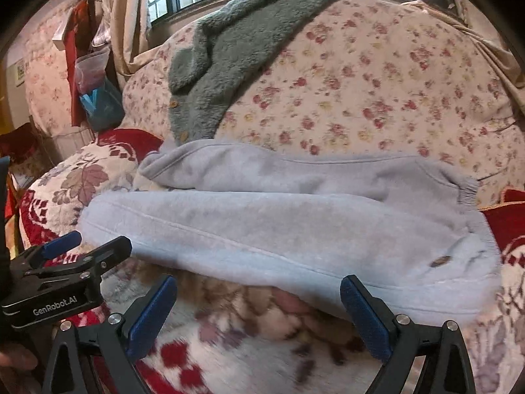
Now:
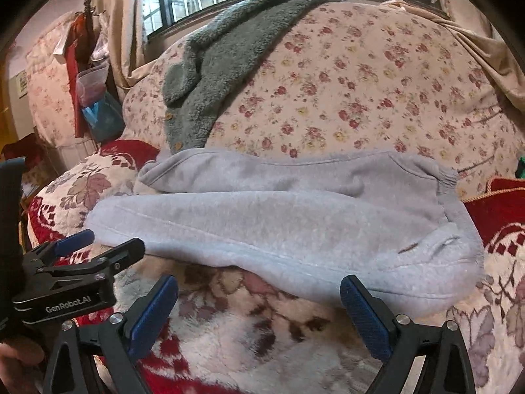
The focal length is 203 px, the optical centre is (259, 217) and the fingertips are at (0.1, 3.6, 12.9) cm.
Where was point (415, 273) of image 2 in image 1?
[451, 288]
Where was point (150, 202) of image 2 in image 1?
[154, 200]
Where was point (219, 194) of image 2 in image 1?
[241, 194]
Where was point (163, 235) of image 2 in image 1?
[173, 240]
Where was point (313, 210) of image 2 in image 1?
[350, 218]
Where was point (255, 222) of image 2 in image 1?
[286, 229]
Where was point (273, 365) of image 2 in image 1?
[312, 392]
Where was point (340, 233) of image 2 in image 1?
[376, 244]
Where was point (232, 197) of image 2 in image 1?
[259, 199]
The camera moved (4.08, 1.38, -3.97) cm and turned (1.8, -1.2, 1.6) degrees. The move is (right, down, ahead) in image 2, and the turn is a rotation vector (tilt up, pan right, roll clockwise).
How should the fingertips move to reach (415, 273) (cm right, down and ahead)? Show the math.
In image 1: (451, 288)
Lens distortion: too large to triangulate
Depth by eye ≈ 16.2 cm
Right of the camera ≈ 16.6 cm
Down from the camera ≈ 5.9 cm
Offset = (right, down, depth) - fingertips = (16.6, 5.9, 16.2) - (0.1, 3.6, 12.9) = (16.5, 2.3, 3.3) cm
If I closed now, would that point be between the fingertips? no
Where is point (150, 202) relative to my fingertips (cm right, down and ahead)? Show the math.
In image 1: (154, 200)
Lens distortion: too large to triangulate
Depth by eye ≈ 30.6 cm
Right of the camera ≈ -18.5 cm
Down from the camera ≈ -2.6 cm
Offset = (right, down, depth) - fingertips = (-18.5, -2.6, 30.6) - (0.1, 3.6, 12.9) = (-18.6, -6.2, 17.7) cm
If I closed now, would that point be between the fingertips? no
